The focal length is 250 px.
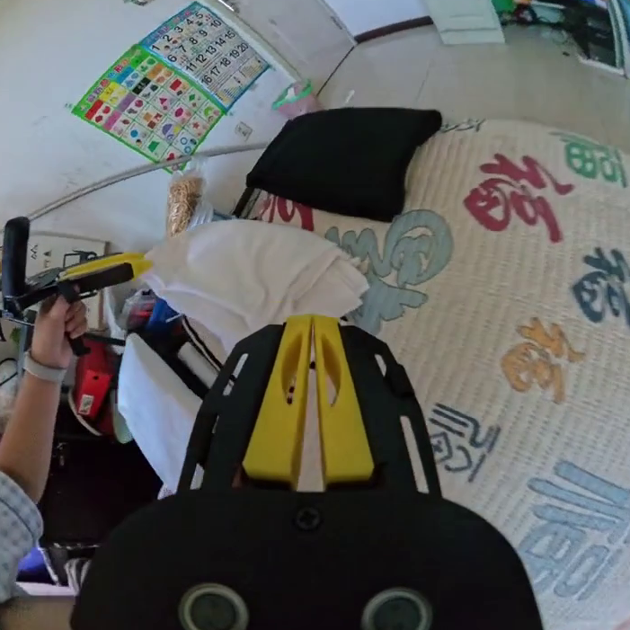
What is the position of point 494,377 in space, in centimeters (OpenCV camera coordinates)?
(16.1, 5.5, 18.8)

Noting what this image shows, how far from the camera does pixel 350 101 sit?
1.176m

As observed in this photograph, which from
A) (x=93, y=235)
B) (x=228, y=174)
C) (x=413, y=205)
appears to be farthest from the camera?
(x=228, y=174)

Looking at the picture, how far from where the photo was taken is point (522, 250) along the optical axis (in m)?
0.199

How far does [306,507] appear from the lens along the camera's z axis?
0.045 m

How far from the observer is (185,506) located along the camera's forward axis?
0.138 feet

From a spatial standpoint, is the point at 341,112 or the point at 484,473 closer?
the point at 484,473

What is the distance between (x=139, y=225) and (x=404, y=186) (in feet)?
4.175

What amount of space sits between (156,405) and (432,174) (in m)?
0.500

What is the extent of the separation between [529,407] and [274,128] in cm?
177.1

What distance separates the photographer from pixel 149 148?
93.3 centimetres

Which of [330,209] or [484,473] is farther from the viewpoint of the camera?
[330,209]

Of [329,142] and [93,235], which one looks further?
[93,235]

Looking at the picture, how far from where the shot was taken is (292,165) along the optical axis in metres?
0.370

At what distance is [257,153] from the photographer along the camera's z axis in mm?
1292

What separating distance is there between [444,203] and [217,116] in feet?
4.751

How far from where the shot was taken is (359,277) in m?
0.277

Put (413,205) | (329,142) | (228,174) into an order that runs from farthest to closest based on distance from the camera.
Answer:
(228,174)
(329,142)
(413,205)

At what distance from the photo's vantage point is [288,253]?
0.312m

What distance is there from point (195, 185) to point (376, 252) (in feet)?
3.055

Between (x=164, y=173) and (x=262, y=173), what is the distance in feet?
3.354

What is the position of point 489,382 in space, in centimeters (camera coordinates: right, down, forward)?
(15.7, 5.9, 19.0)

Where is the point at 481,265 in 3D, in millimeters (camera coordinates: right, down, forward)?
(169, -51, 222)
